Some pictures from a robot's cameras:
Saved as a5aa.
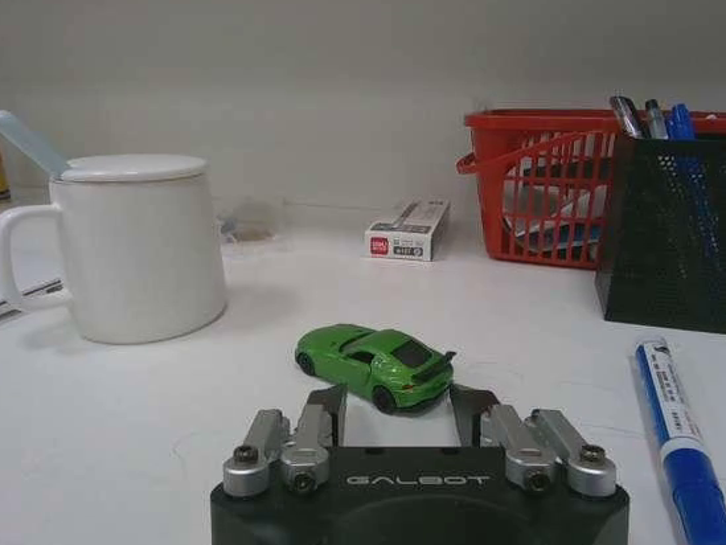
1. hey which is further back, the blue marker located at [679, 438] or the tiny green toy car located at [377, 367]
The tiny green toy car.
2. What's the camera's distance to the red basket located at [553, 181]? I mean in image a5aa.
38.2 cm.
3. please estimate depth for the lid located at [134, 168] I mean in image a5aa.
27.4 cm.
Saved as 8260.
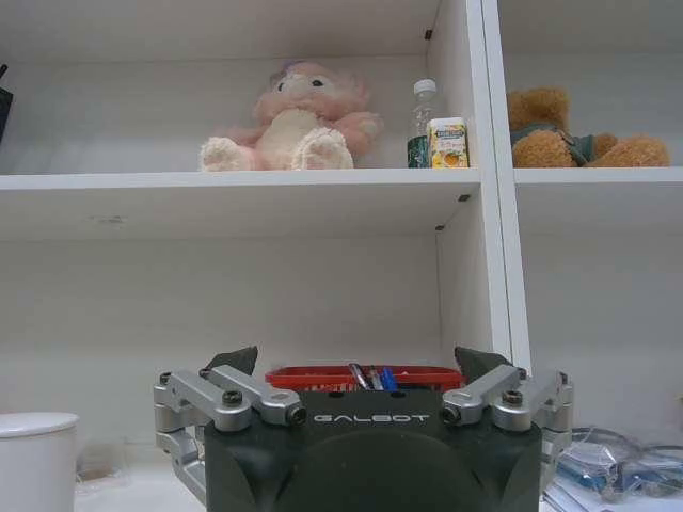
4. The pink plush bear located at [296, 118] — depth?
61.0 cm.
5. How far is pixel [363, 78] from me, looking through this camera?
75.6 cm.
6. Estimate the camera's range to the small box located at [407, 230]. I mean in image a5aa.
43.7 cm.
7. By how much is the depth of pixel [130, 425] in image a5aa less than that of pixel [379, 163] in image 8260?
50.5 cm.
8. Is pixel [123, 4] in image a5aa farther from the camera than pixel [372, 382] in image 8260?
Yes.
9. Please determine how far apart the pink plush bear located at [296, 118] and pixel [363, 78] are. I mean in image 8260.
22.0 cm.
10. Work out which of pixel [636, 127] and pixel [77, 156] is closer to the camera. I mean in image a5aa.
Pixel [636, 127].
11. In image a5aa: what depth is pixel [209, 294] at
31.2 cm.
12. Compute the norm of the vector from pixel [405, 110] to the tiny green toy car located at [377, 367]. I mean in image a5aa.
41.8 cm.
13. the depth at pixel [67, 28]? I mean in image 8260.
68.8 cm.
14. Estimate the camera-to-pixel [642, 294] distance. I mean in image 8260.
67.5 cm.
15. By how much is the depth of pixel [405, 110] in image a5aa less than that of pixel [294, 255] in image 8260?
11.5 cm.
